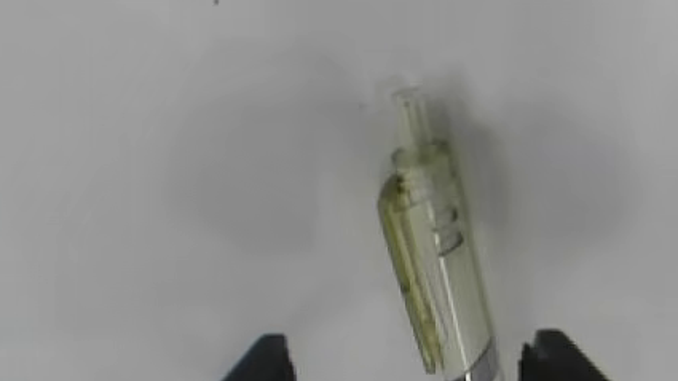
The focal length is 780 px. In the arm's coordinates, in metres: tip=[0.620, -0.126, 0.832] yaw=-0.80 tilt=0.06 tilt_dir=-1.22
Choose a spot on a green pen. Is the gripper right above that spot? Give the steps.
Green pen: pixel (445, 278)
Going straight down, the gripper lands at: (394, 260)
Error right in the picture ≈ 0.010 m
Error up in the picture ≈ -0.003 m
Picture right, in the arm's axes = (cos(yaw), sin(yaw)) = (cos(-0.80), sin(-0.80)) = (0.697, -0.717)
Picture up, in the arm's axes = (-sin(yaw), cos(yaw)) = (0.717, 0.697)
Move = error right × picture right + error up × picture up = 0.010 × (0.697, -0.717) + (-0.003) × (0.717, 0.697) = (0.005, -0.009) m
Goal = tip + move = (0.620, -0.126) + (0.005, -0.009) = (0.625, -0.135) m
Distance to move = √(0.005² + (-0.009)²) = 0.010 m
Lined up (within 0.02 m)? 0.010 < 0.02, so yes
